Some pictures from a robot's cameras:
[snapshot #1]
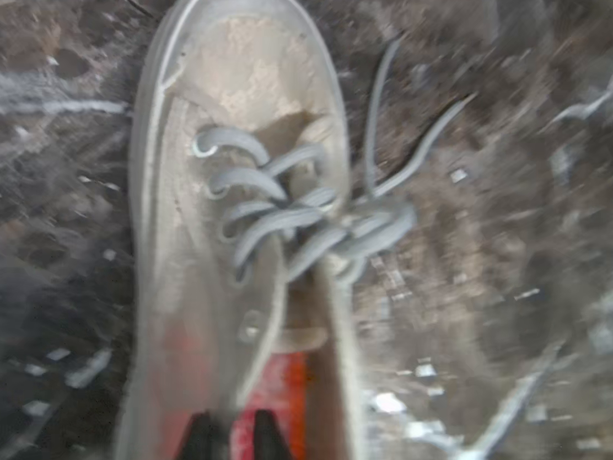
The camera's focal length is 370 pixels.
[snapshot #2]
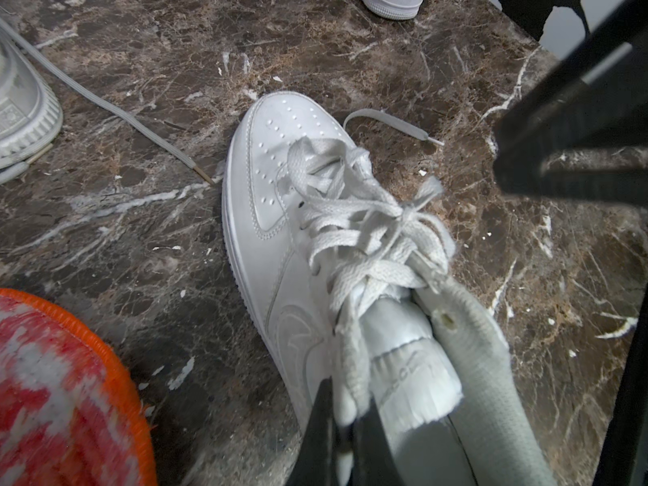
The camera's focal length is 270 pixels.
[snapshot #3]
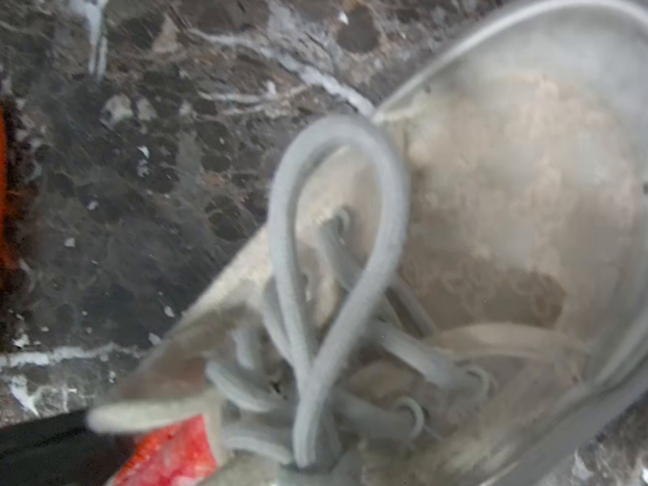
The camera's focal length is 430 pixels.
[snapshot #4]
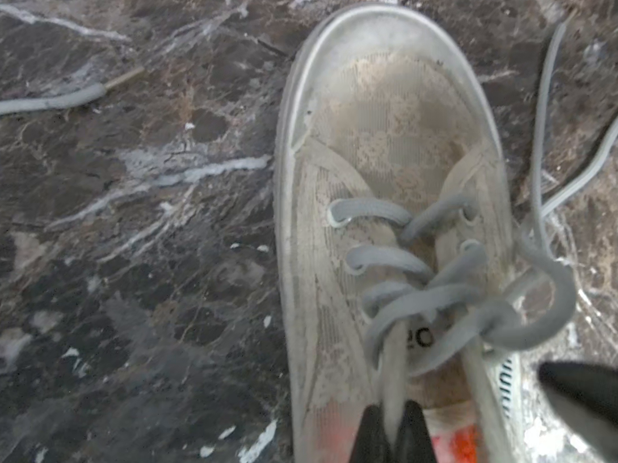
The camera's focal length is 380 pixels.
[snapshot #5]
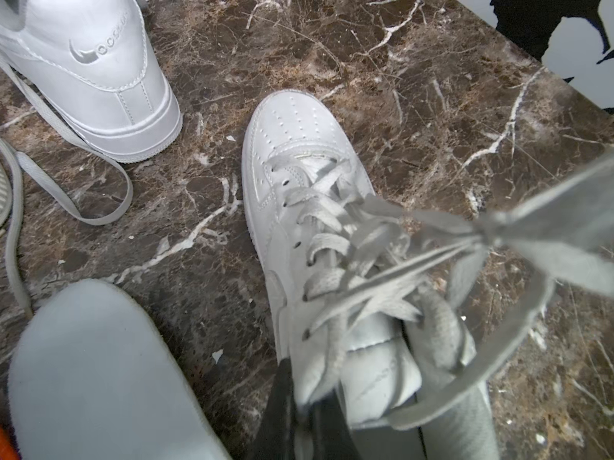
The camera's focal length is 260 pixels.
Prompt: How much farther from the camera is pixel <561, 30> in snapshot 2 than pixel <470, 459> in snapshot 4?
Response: 30.0 centimeters

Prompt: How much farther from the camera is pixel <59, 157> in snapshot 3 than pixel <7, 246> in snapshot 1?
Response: 9.2 centimeters

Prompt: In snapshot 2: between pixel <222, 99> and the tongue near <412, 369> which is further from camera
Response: Pixel <222, 99>

